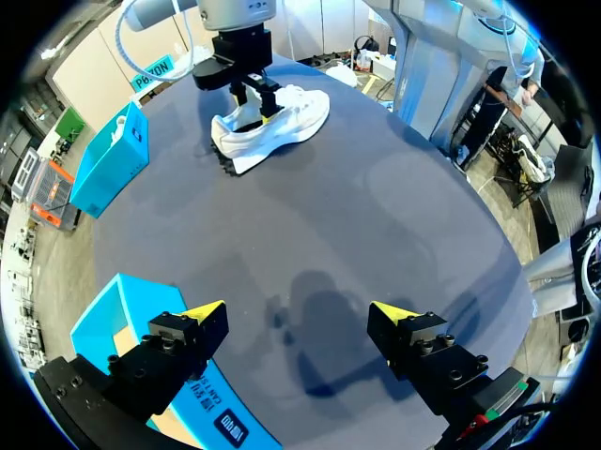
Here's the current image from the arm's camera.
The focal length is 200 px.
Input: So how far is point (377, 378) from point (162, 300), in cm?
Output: 36.1 cm.
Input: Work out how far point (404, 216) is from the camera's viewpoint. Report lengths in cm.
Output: 31.9 cm.
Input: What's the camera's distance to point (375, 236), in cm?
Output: 31.2 cm.
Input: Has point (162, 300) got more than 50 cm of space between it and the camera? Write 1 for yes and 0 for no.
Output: 0
